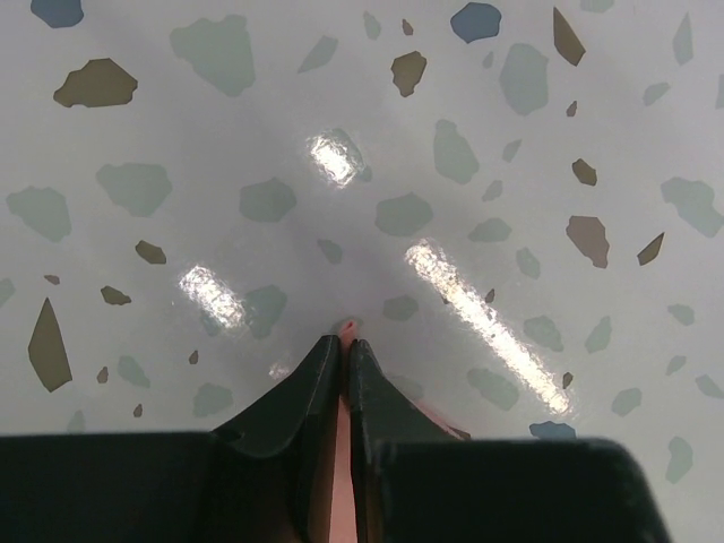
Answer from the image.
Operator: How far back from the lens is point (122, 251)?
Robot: Point (122, 251) sits about 14.8 cm away.
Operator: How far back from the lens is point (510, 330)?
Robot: Point (510, 330) sits about 15.4 cm away.
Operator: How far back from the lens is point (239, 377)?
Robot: Point (239, 377) sits about 15.5 cm away.
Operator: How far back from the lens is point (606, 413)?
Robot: Point (606, 413) sits about 15.9 cm away.
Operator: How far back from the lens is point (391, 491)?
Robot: Point (391, 491) sits about 3.1 cm away.
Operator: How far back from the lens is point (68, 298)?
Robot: Point (68, 298) sits about 15.0 cm away.
